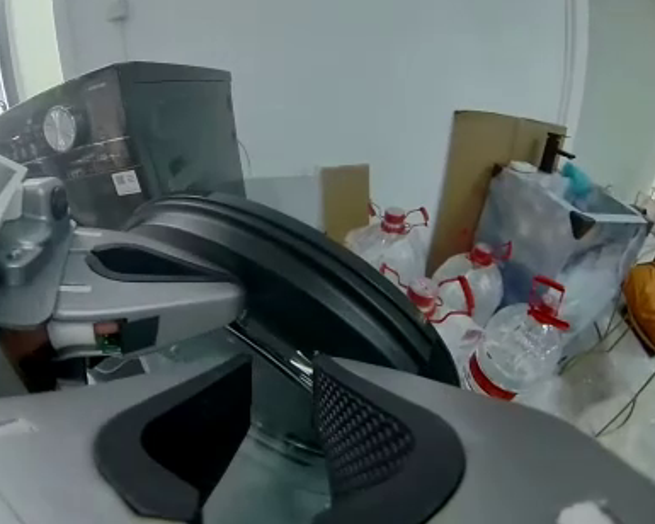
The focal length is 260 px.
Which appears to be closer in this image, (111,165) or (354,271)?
(354,271)

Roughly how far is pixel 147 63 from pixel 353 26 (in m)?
0.79

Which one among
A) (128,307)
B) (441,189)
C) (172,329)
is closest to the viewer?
(128,307)

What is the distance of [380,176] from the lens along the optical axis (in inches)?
40.68

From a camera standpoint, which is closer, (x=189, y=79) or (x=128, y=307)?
(x=128, y=307)

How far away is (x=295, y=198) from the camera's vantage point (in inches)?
33.87

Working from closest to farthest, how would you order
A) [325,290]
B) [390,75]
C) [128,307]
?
1. [128,307]
2. [325,290]
3. [390,75]

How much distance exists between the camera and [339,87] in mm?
817

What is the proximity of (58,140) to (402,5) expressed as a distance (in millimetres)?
1067

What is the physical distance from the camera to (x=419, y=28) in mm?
697

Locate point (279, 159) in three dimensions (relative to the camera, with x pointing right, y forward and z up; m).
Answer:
(-0.184, 0.963, 0.412)

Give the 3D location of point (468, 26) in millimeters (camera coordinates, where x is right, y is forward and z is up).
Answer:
(567, 688, 845)

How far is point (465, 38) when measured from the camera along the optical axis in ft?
2.35

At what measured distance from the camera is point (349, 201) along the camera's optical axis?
1046mm

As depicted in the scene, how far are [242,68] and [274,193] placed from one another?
486mm

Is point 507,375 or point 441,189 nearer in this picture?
point 507,375

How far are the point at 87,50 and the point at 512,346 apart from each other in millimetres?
1923

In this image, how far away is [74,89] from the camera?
0.18m

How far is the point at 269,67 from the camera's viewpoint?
2.467ft

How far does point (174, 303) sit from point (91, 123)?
0.32m

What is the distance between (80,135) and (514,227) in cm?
122.8

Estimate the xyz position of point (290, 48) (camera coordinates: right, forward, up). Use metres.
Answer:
(-0.108, 0.719, 0.745)

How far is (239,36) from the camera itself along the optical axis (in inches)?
26.47
